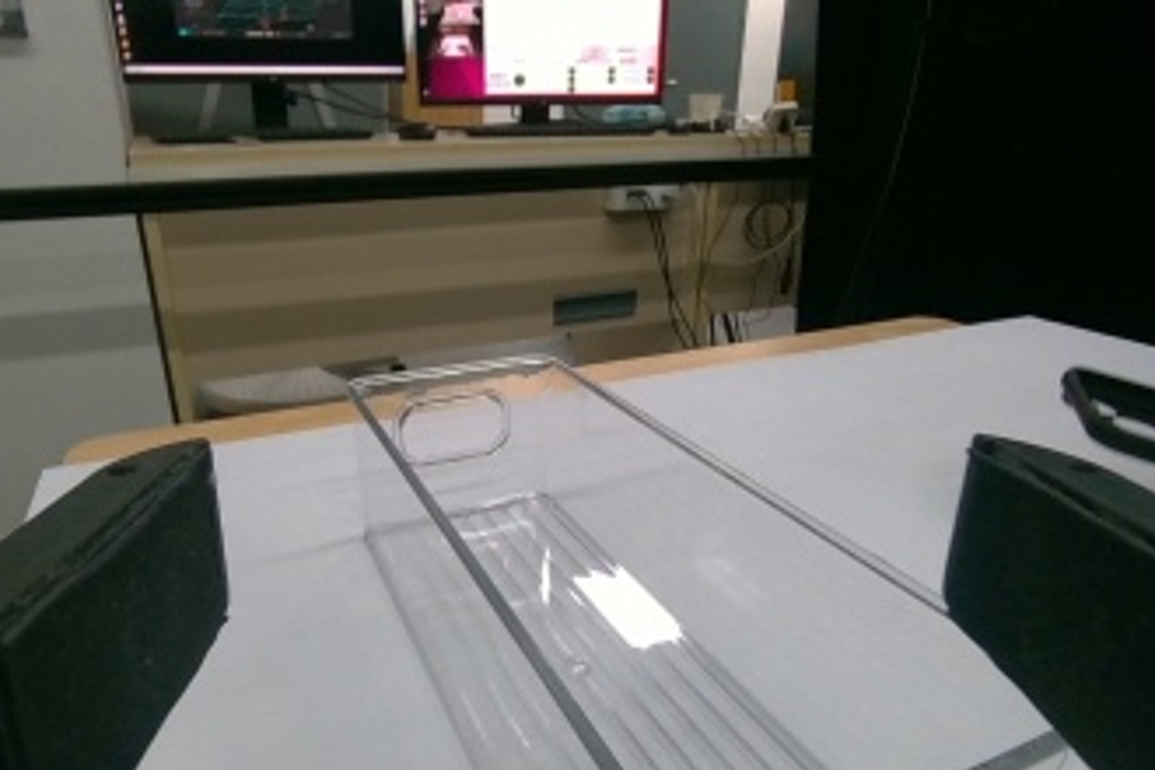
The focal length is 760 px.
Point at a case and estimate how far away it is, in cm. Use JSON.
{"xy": [708, 680], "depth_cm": 26.1}
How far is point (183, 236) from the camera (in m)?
1.353
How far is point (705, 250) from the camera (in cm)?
175.3
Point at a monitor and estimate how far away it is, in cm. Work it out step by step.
Location: (533, 54)
Opposite edges: (418, 61), (663, 61)
Span in the image = 663 − 418 = 245 px
Actual span ≈ 59.3 cm
Distance from the camera = focal length × actual span ÷ span in the image = 760 × 59.3 ÷ 245 = 184.0 cm
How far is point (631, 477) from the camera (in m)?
0.299
